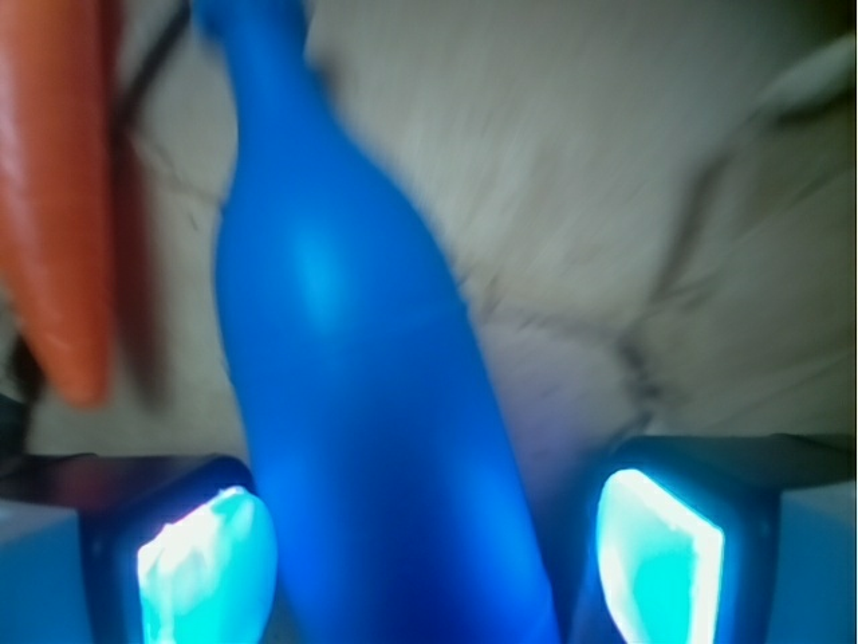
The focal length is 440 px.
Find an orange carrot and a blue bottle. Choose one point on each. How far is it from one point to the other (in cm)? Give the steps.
Orange carrot: pixel (55, 173), depth ~ 6.0 cm
Blue bottle: pixel (382, 462), depth ~ 5.3 cm
Offset across the image ~ 6.2 cm
Depth offset = 6.0 - 5.3 = 0.7 cm
Straight-line distance = sqrt(offset across the image**2 + depth offset**2) = sqrt(6.2**2 + 0.7**2) = 6.2 cm
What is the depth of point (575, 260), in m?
0.072
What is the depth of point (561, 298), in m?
0.073
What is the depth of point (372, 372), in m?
0.052
